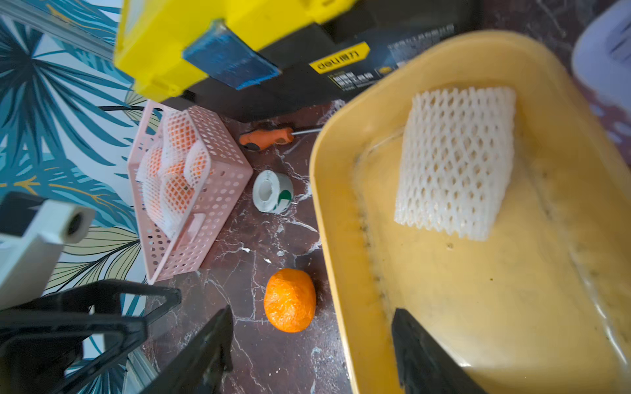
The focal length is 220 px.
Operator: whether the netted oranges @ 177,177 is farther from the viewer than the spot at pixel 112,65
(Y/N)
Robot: N
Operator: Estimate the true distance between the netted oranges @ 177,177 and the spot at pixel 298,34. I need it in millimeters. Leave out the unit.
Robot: 369
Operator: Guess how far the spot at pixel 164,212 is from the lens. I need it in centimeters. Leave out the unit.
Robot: 40.2
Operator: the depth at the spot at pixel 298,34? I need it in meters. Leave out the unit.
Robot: 0.144
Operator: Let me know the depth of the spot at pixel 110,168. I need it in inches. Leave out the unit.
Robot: 23.5
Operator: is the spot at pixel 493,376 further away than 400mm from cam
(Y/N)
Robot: N
